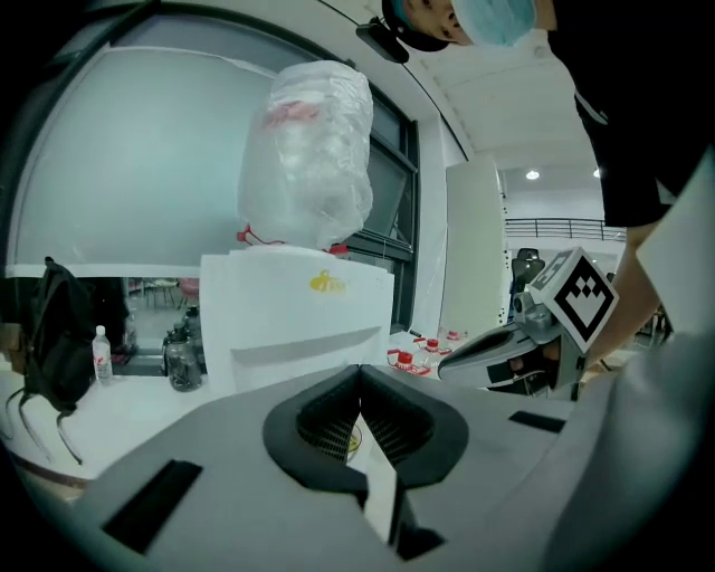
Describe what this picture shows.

A fisheye view past a gripper's dark jaws toward a white water dispenser with a plastic-covered jug, with a masked person on the right holding a grey device with a black-and-white marker.

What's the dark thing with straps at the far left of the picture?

It's a black backpack.

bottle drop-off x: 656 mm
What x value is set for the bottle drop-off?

The bottle drop-off x is 656 mm.

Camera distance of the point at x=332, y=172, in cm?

about 22 cm

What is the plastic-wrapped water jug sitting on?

It's sitting on top of the white dispenser-like unit.

